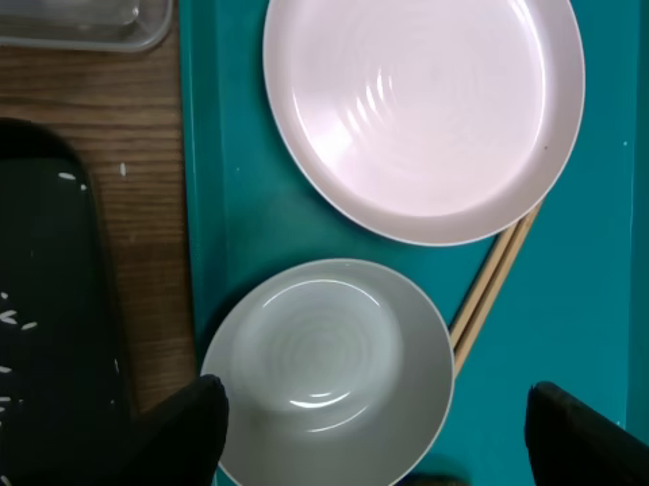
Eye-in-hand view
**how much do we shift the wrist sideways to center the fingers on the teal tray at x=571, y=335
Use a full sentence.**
The lateral offset of the teal tray at x=571, y=335 from the gripper fingertips is 13.2 cm to the right.

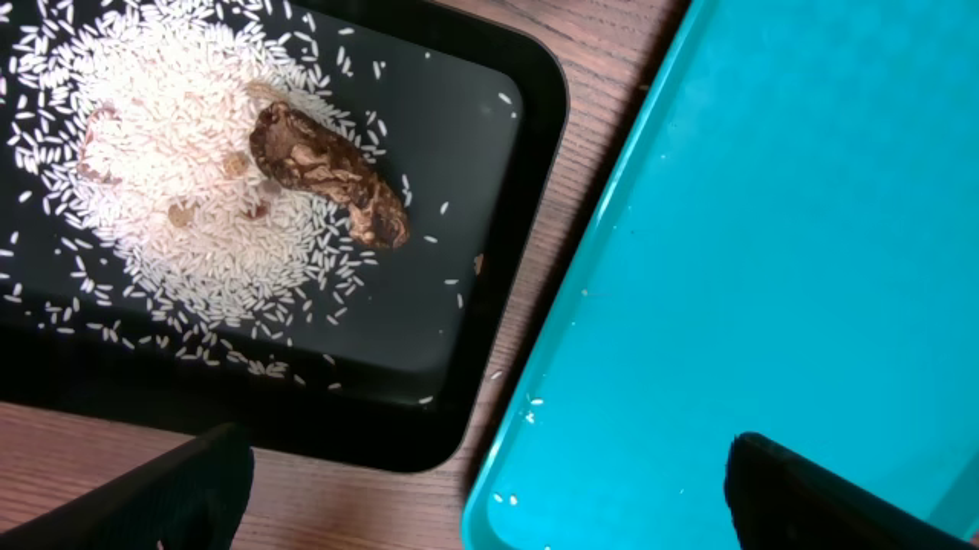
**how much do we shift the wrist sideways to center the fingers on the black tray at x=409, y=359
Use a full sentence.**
The lateral offset of the black tray at x=409, y=359 from the gripper fingertips is 4.0 cm to the left.

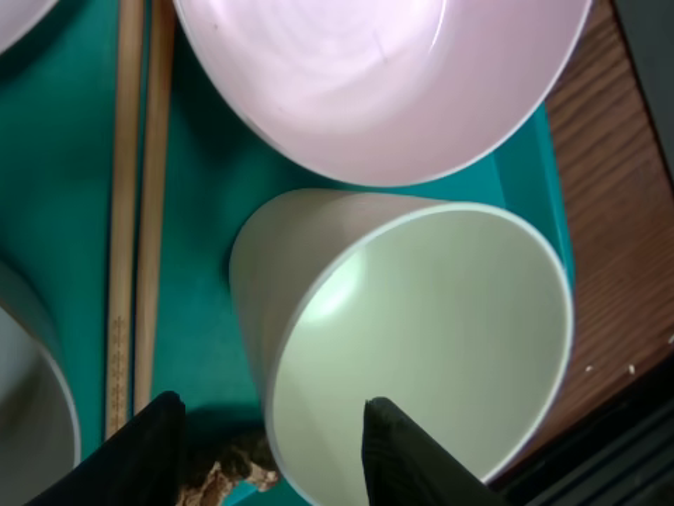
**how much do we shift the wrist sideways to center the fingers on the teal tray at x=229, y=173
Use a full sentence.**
The lateral offset of the teal tray at x=229, y=173 from the gripper fingertips is 1.5 cm to the left.

